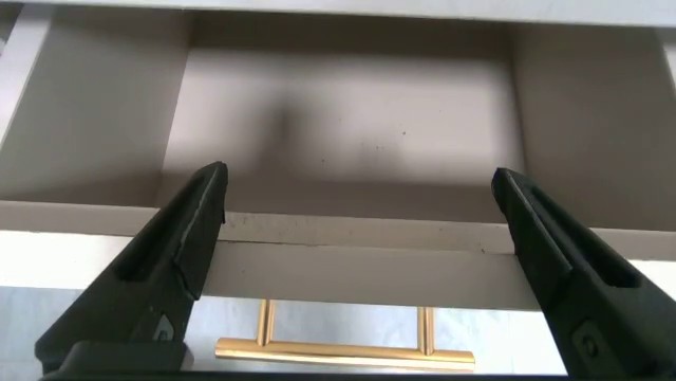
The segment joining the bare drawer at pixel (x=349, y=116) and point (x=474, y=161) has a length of 13.4 cm.
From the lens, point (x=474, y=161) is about 34.3 cm away.
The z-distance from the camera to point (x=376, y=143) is 35.0 cm.
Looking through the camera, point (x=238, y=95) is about 36.2 cm away.
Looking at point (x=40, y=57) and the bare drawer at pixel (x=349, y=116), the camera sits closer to point (x=40, y=57).
